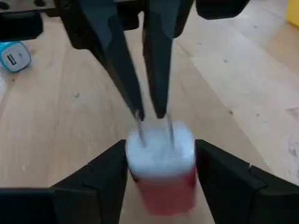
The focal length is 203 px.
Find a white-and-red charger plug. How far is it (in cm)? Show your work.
Location: (160, 163)
Endpoints: (131, 172), (196, 160)
Span in the image = √((196 − 131)² + (172 − 160)²) = 66 px
True span ≈ 2.8 cm
Distance from the camera = focal length × true span ÷ span in the image = 203 × 2.8 ÷ 66 = 8.6 cm
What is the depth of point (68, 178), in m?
0.065
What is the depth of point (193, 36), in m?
0.275
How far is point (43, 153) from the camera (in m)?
0.142
